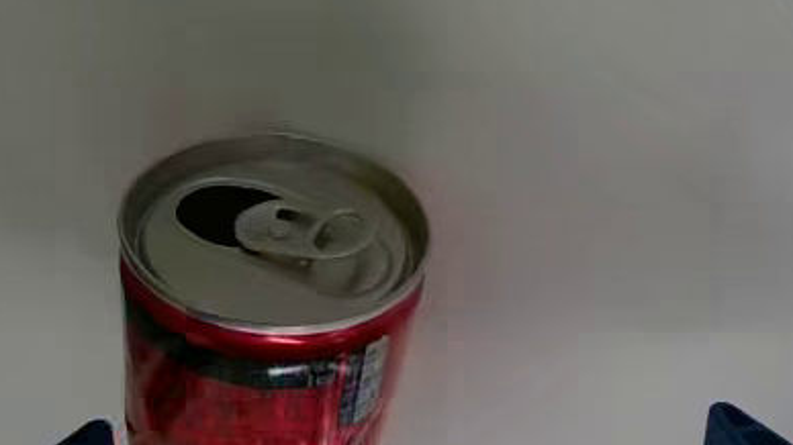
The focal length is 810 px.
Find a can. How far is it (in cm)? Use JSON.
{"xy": [266, 321], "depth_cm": 12.2}
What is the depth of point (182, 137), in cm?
16.6
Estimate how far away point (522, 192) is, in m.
0.155
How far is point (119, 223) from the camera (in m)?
0.134
